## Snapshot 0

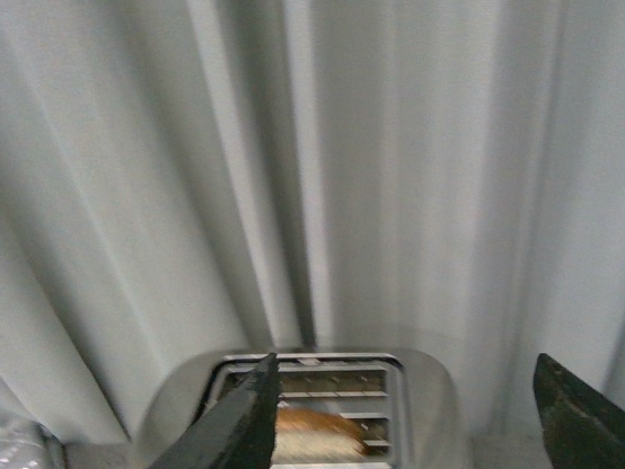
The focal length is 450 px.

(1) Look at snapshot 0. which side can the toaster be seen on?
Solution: right
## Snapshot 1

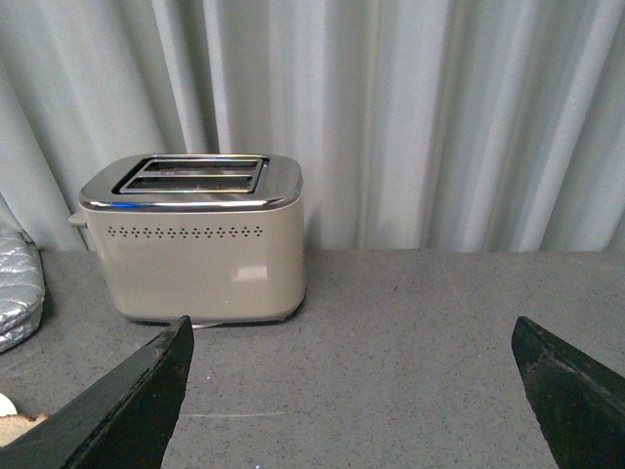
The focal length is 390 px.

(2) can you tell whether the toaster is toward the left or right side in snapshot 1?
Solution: left
